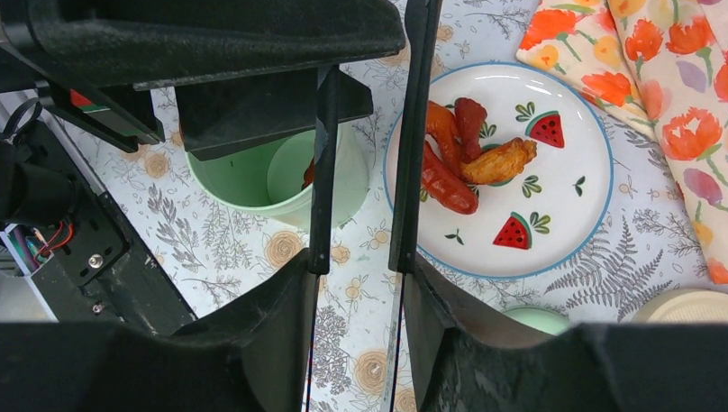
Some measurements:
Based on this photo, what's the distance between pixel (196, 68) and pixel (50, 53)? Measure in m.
Around 0.029 metres, point to point.
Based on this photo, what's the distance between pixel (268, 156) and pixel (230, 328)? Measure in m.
Around 0.342 metres, point to point.
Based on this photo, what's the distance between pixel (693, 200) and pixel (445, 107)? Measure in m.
Around 0.228 metres, point to point.
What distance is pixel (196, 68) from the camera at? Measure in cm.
Approximately 9.6 centimetres.
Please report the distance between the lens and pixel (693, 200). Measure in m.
Roughly 0.332 metres.
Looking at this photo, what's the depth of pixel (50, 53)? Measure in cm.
Approximately 7.9 centimetres.
